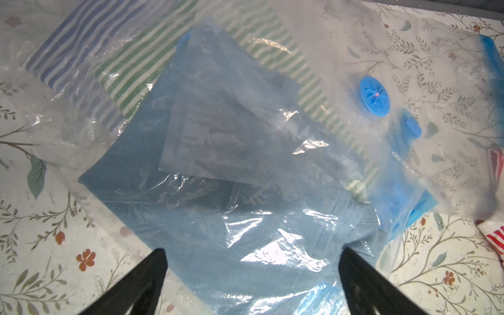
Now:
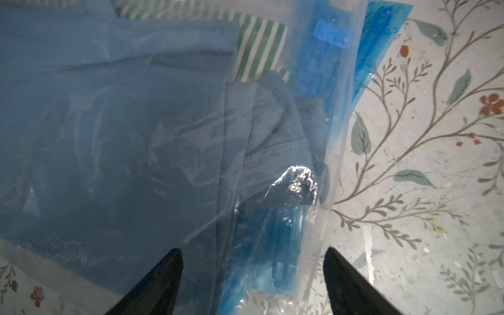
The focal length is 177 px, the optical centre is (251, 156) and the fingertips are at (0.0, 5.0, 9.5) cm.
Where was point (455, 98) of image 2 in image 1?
[436, 264]
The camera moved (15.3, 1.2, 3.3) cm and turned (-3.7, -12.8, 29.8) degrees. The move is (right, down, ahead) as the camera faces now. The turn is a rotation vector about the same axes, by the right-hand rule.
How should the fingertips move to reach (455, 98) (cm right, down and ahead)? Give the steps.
In image 1: (436, 264)
Lens distortion: small
With the camera's turn undone = (436, 264) rotated by (3.7, 12.8, -29.8) degrees = (582, 133)
Disparity in x = 582 − 455 = 127 px
Pixels from centre = 582 − 251 = 331 px
Depth = (focal length × move right − pixels from centre × move ahead) ÷ disparity = (177 × 15.3 − 331 × 3.3) ÷ 127 = (2708.1 − 1092.3) ÷ 127 = 1615.8 ÷ 127 = 12.7 cm
Right of the camera ≈ 14.7 cm
Down from the camera ≈ -4.0 cm
Offset = (right, down, depth) − fingertips = (14.7, -4.0, 12.7) − (0.0, 5.0, 9.5) = (14.7, -9.0, 3.2) cm
If I closed now, would that point be between the fingertips? no
